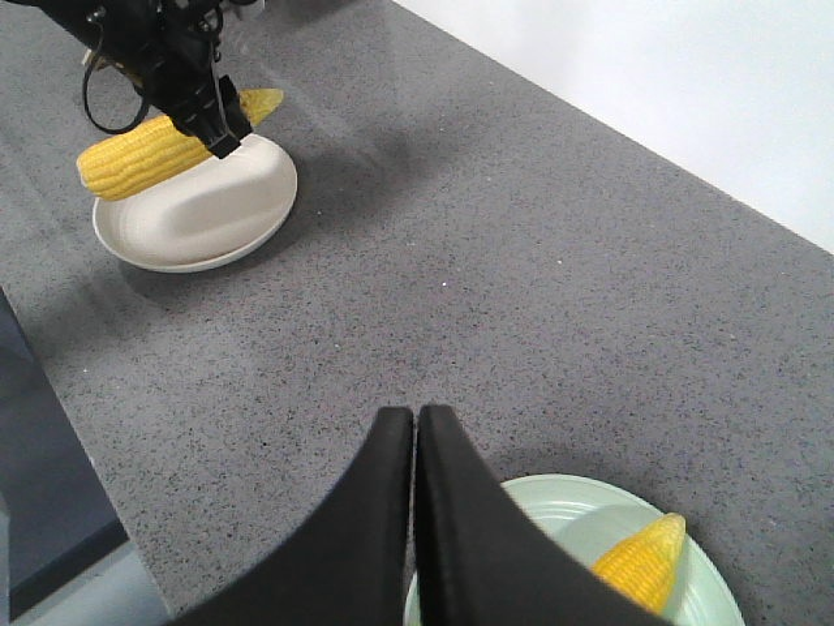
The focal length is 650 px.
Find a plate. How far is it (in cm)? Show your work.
Location: (206, 215)
Edges: (111, 252), (296, 175)
Apparent span = √((296 - 111)² + (252 - 175)²) = 200 px
True span ≈ 17.9 cm
Depth = focal length · true span / apparent span = 650 · 17.9 / 200 = 58.2 cm
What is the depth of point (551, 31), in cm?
68.6
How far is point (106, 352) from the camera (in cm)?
52.9
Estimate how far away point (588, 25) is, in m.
0.644
